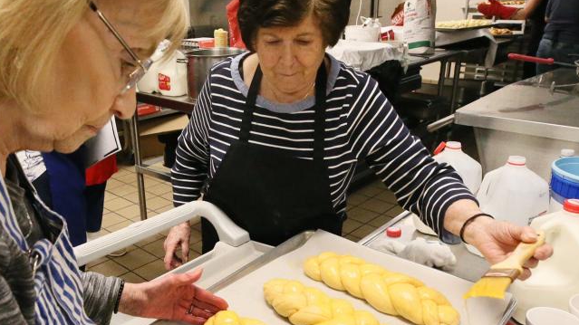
Q: Estimate the real-world distance between the plastic gallon jug of milk @ [567, 260] and the eyeglasses @ [128, 49]. (in m)
A: 0.889 m
